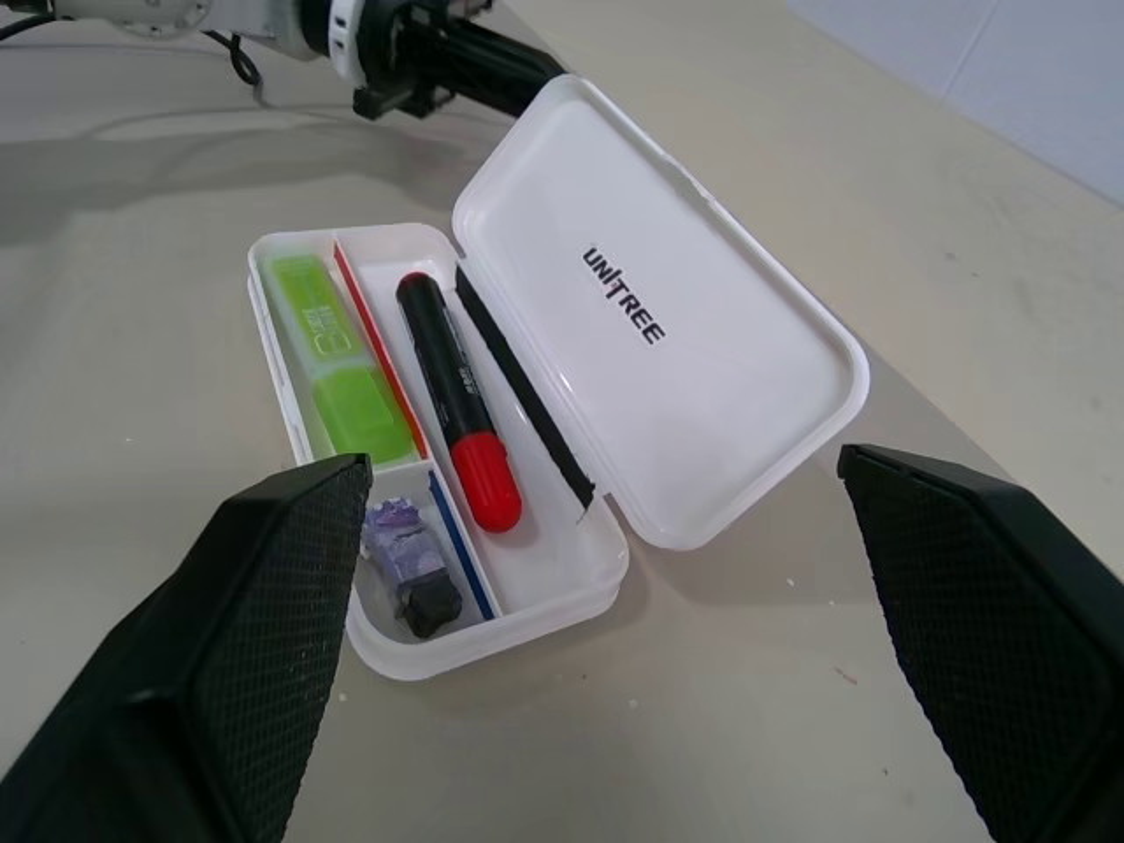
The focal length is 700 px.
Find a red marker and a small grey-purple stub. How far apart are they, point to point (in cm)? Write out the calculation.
Red marker: at (461, 410), depth ≈ 26.1 cm
Small grey-purple stub: at (406, 571), depth ≈ 21.4 cm
Difference across the image ≈ 5.2 cm
Depth difference = 26.1 − 21.4 = 4.7 cm
Straight-line distance = √(difference across the image² + depth difference²) = √(5.2² + 4.7²) = 7.0 cm
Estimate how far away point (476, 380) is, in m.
0.303
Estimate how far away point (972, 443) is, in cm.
34.3
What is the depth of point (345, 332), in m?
0.277
